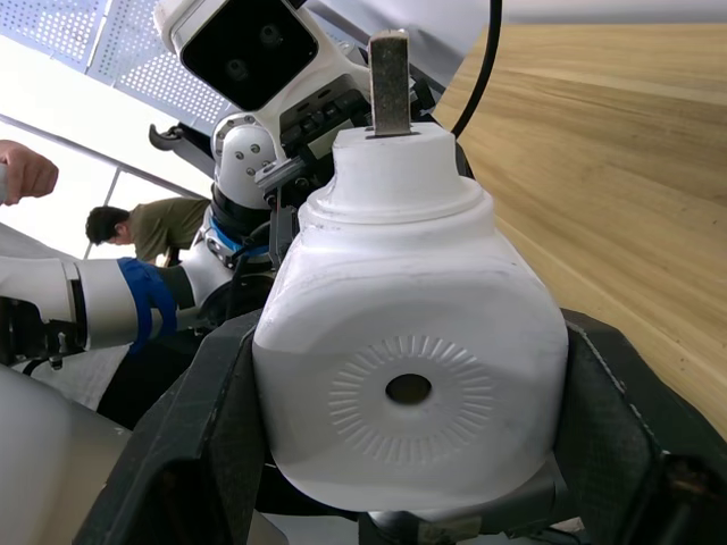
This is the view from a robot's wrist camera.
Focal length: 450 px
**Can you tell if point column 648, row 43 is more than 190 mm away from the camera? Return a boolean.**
true

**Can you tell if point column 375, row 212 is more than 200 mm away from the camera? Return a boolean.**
false

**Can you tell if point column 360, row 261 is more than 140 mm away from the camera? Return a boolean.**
false

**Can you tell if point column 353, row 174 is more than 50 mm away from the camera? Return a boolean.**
true

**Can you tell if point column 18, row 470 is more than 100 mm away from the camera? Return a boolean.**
true

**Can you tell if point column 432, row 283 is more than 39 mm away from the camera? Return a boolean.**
true

